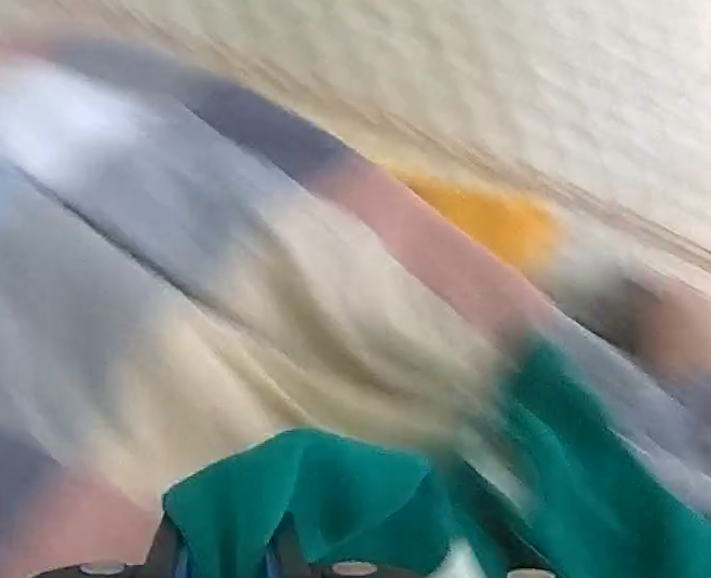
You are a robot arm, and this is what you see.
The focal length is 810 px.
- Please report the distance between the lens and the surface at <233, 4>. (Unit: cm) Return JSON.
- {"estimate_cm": 96.6}
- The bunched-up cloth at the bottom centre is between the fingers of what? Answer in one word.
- Gripper
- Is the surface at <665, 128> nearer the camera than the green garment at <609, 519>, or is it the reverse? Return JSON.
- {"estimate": "green garment at <609, 519>"}
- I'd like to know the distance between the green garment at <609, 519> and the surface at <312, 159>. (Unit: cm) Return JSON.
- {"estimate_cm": 45.0}
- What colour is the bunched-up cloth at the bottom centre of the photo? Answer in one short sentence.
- The cloth is green.
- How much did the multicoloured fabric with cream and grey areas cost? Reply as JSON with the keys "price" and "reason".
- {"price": null, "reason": "The photo can't show what the fabric cost."}
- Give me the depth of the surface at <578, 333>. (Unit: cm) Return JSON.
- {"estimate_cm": 74.9}
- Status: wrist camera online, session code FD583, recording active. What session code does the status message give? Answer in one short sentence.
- The session code is FD583.
